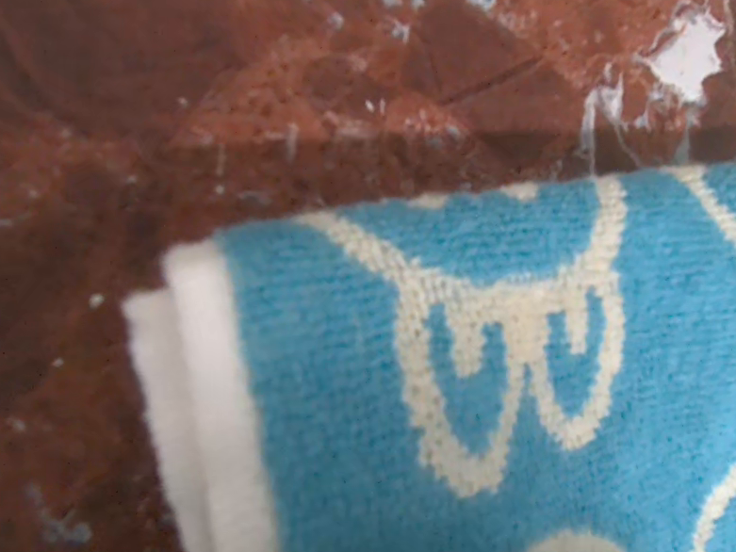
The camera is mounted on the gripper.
Taking depth into account, what's the distance between the spot at (507, 352) and the spot at (691, 312)?
[A] 342 mm
[B] 159 mm
[C] 34 mm
[D] 73 mm
Answer:
C
So how far away from us is the spot at (666, 189) in this picture?
[A] 95 mm
[B] 52 mm
Answer:
A
Depth of the spot at (507, 352) from the viewer?
[A] 123 mm
[B] 84 mm
Answer:
B
Please report the distance between the lens and the spot at (691, 312).
[A] 93 mm
[B] 195 mm
[C] 45 mm
Answer:
A
